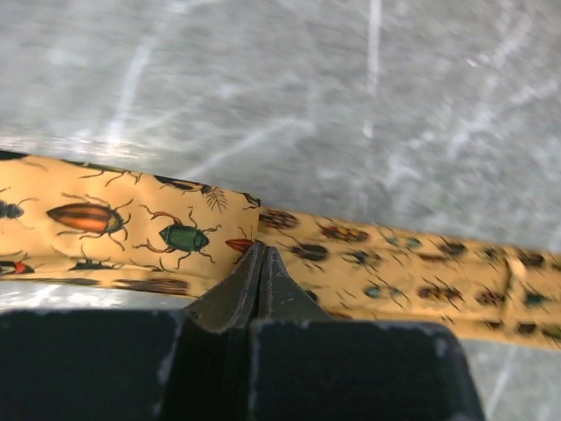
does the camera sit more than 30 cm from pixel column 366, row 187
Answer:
Nope.
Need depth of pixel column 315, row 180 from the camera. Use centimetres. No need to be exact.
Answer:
19 cm.
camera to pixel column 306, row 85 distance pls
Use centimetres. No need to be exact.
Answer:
18 cm.
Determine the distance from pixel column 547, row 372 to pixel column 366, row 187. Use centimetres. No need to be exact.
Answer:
20 cm.
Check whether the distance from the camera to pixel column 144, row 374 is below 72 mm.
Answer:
Yep.
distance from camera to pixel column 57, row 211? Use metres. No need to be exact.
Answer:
0.15 m.
